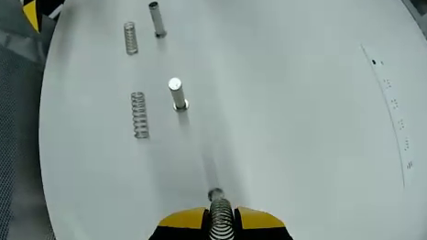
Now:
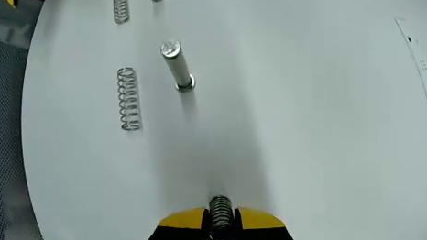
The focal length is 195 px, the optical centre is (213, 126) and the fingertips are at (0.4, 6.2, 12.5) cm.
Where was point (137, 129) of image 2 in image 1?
[146, 137]
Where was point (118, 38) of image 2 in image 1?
[128, 66]
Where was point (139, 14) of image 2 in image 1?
[145, 47]
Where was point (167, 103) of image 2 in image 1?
[167, 121]
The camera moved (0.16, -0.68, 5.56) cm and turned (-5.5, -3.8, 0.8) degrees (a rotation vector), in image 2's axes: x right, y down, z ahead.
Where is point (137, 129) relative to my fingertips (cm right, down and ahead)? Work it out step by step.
Match in image 1: (146, 137)
Lens distortion: small
With the camera's turn undone = (146, 137) rotated by (5.5, 3.8, -0.8) degrees = (160, 119)
Shift in x = 160 - 137 = 23 px
Pixels from centre = 160 - 213 = -53 px
Depth = (focal length × move right - pixels from centre × move ahead) / shift = (195 × 0.16 - (-53) × 5.56) / 23 = (31.2 - (-294.68)) / 23 = 325.88 / 23 = 14.2 cm
Right of the camera ≈ -5.9 cm
Down from the camera ≈ 0.2 cm
From the fingertips = (right, down, depth) - fingertips = (-5.9, 0.2, 14.2) - (0.4, 6.2, 12.5) = (-6.3, -6.0, 1.7) cm
If I closed now, would that point be between the fingertips? no
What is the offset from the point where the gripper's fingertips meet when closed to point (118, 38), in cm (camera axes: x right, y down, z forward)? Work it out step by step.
Match in image 1: (128, 66)
Lens distortion: too large to triangulate
Depth ≈ 16.2 cm
Right of the camera ≈ -9.4 cm
Down from the camera ≈ -8.8 cm
From the fingertips = (right, down, depth) - fingertips = (-9.4, -8.8, 16.2) - (0.4, 6.2, 12.5) = (-9.8, -15.0, 3.7) cm
If I closed now, would that point be between the fingertips? no
